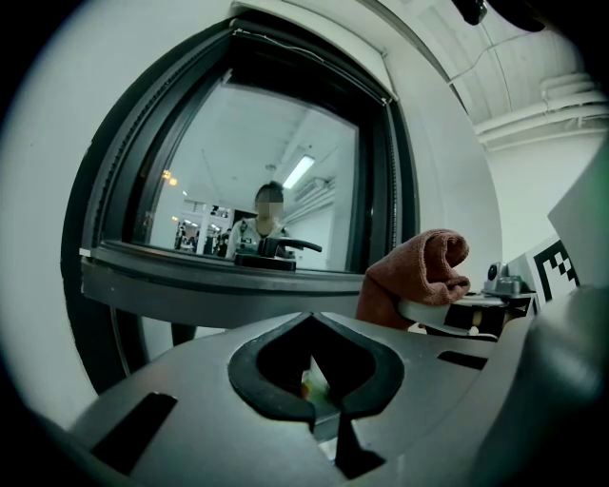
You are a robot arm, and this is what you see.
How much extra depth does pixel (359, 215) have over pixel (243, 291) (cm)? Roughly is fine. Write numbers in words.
Thirty centimetres.
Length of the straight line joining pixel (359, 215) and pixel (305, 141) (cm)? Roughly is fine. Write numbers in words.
Two hundred eight centimetres.
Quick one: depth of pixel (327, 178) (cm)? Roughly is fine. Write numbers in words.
Two hundred ninety-two centimetres.
